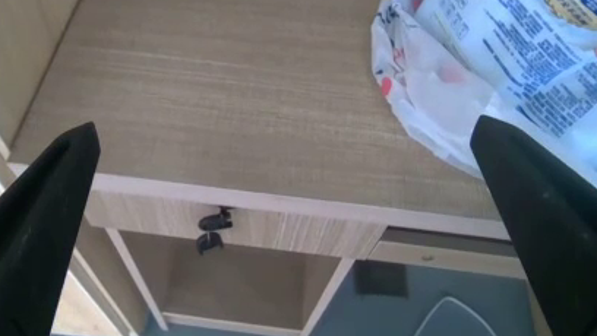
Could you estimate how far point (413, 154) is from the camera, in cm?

40.8 centimetres

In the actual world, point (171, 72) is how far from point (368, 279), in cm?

80.3 centimetres

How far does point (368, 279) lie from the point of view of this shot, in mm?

1098 millimetres

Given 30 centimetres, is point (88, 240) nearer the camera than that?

no

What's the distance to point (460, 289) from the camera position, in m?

1.123 metres

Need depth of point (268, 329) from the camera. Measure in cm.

89.2 centimetres

